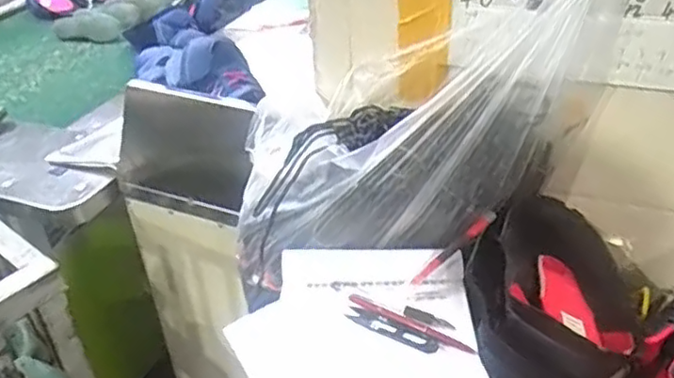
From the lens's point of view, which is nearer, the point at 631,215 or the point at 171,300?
the point at 631,215

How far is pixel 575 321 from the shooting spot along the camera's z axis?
64.9cm

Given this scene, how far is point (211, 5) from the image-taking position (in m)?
1.79

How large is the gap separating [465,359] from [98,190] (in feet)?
2.58

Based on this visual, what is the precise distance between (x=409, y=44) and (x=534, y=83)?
0.15 m

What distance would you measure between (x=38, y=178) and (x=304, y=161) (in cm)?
73.1

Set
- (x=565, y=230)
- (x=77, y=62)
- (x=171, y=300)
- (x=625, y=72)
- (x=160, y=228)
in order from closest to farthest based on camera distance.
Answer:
(x=625, y=72), (x=565, y=230), (x=160, y=228), (x=171, y=300), (x=77, y=62)

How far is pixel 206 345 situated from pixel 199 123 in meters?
0.45

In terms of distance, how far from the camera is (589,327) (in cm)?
65.4

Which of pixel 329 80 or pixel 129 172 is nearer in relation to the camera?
pixel 329 80

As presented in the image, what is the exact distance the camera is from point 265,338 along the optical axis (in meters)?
0.65

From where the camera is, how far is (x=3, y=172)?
1249 mm

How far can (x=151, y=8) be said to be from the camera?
6.029 feet

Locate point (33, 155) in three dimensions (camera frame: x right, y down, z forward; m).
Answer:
(-0.620, -0.068, 1.322)

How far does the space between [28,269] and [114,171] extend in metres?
0.35

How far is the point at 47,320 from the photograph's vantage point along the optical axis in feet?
2.75

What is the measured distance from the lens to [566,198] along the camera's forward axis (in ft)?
2.35

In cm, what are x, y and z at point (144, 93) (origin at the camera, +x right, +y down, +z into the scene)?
(-31.0, -15.4, 104.2)

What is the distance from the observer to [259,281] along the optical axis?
2.556 ft

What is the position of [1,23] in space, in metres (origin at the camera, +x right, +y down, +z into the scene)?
(-0.983, -0.487, 1.897)

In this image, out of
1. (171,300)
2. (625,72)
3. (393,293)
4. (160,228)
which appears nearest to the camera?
(625,72)

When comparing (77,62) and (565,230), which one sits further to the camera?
(77,62)

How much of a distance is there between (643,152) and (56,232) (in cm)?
103.6
